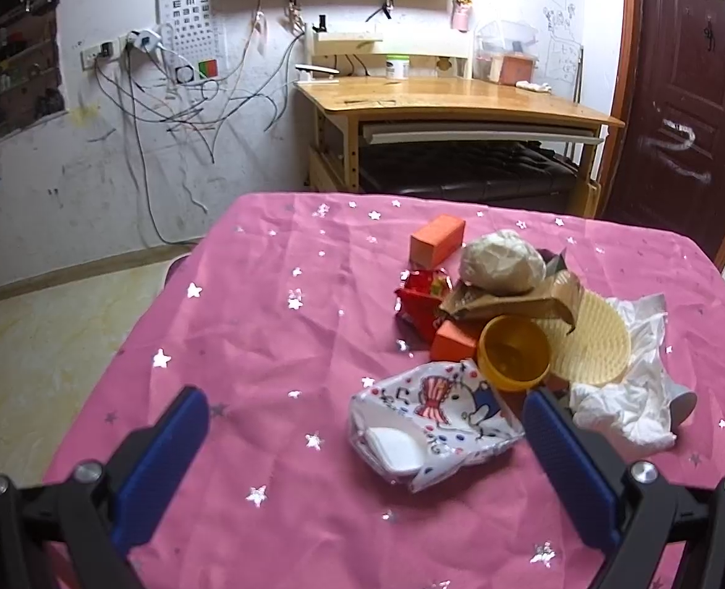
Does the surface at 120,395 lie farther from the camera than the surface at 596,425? yes
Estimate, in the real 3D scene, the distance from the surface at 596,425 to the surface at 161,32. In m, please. roughly 1.631 metres
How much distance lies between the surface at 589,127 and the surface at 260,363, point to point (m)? roughly 1.417 metres
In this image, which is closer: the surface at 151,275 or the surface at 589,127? the surface at 589,127
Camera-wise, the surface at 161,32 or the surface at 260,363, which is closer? the surface at 260,363
